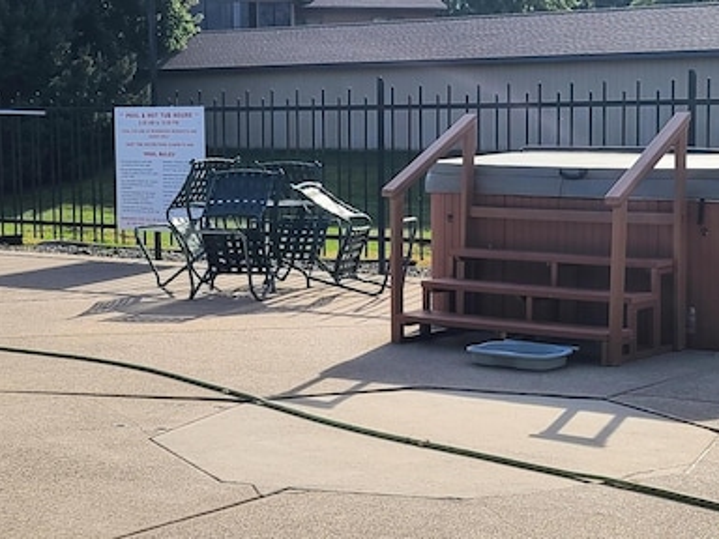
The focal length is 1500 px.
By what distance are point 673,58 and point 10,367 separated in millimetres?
23342

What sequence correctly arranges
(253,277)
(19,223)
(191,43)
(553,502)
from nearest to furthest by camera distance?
(553,502)
(253,277)
(19,223)
(191,43)

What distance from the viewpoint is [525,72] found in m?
32.6

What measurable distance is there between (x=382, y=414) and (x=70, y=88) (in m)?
24.7

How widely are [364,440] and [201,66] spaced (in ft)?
103

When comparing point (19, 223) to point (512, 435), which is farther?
point (19, 223)

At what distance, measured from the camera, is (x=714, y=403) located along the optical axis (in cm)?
735

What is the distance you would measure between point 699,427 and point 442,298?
3.21 m

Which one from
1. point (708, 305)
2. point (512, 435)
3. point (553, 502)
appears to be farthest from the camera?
point (708, 305)

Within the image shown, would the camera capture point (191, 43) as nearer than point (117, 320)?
No

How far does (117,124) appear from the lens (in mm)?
15070

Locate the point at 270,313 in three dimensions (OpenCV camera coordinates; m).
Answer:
(-0.65, 0.32, 10.99)

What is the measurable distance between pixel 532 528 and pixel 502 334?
12.5ft

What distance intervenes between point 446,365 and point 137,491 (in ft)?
10.1

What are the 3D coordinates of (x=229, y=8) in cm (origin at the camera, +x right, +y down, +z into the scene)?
(-483, -970, 5564)

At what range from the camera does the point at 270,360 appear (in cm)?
884

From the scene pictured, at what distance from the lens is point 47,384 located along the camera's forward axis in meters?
8.21

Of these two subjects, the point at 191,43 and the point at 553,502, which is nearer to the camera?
the point at 553,502

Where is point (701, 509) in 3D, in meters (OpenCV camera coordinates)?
(1.25, 0.88, 5.44)

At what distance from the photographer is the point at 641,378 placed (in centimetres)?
806

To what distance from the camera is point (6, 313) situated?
11.3m

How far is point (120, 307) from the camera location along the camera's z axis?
11.6 metres

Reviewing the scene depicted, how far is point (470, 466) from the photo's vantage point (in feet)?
20.2
